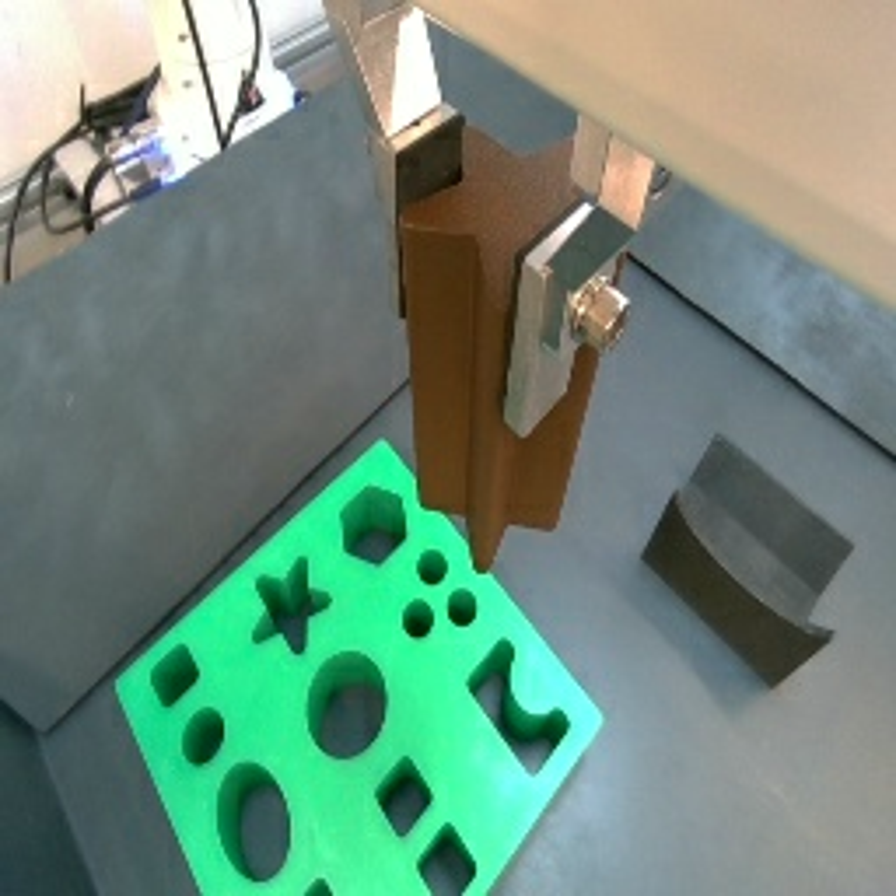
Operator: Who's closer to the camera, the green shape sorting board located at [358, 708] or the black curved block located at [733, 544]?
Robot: The green shape sorting board.
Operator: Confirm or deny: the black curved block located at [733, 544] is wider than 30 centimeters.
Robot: Nope.
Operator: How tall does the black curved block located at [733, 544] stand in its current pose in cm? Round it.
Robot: 6 centimeters.
